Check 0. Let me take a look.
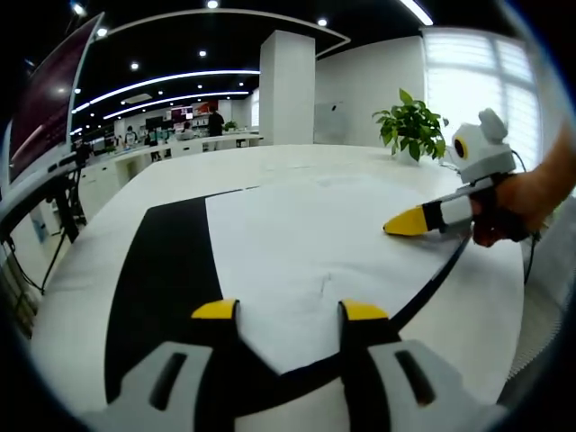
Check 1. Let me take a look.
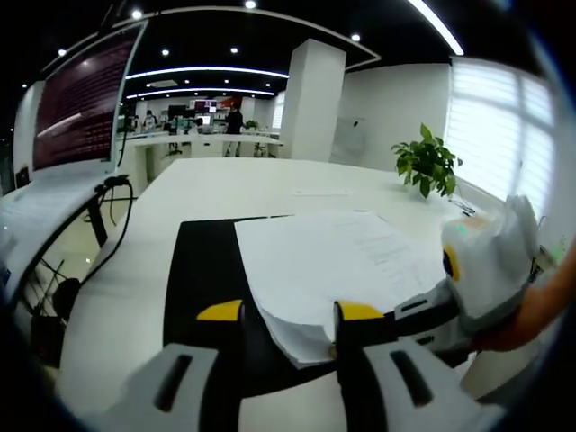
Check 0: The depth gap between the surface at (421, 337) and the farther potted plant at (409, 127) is 22.9 in.
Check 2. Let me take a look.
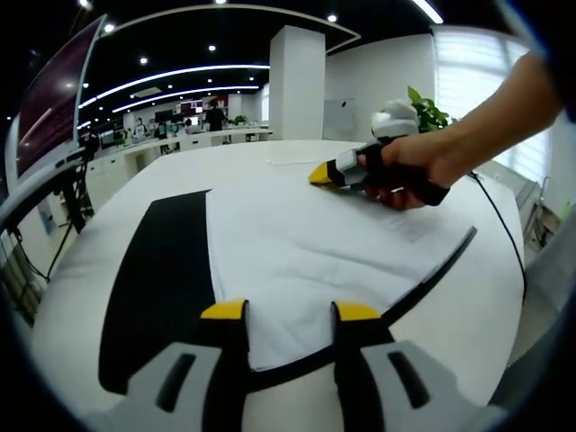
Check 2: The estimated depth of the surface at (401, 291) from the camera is 4.8 in.
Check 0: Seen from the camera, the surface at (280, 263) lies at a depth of 6.3 in.
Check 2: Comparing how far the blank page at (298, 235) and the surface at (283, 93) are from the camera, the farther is the surface at (283, 93).
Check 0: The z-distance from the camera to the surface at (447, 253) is 5.9 in.
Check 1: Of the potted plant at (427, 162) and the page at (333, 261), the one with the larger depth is the potted plant.
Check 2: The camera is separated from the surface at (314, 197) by 10.8 in.
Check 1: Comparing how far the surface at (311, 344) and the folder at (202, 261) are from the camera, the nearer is the surface at (311, 344).
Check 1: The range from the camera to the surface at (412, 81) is 76.7 in.
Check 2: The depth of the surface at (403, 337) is 3.6 in.
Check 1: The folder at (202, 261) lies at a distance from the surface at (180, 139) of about 95.6 in.
